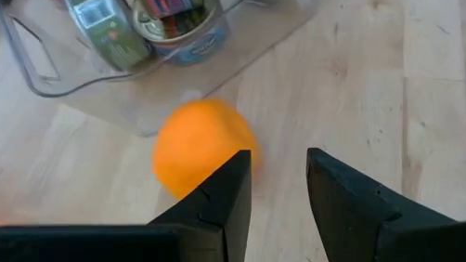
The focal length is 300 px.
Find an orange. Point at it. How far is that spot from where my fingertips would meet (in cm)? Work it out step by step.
Where the fingertips would meet: pixel (277, 159), depth ≈ 11.0 cm
Orange: pixel (199, 151), depth ≈ 19.5 cm
Forward = object depth - fingertip depth = 19.5 - 11.0 = 8.5 cm
Right of the fingertips ≈ -4.3 cm
Down from the fingertips ≈ 1.0 cm
Total distance = √(forward² + right² + down²) = √(8.5² + (-4.3)² + 1.0²) = 9.6 cm
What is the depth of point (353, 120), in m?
0.246
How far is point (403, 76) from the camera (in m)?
0.254
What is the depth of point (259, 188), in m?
0.237
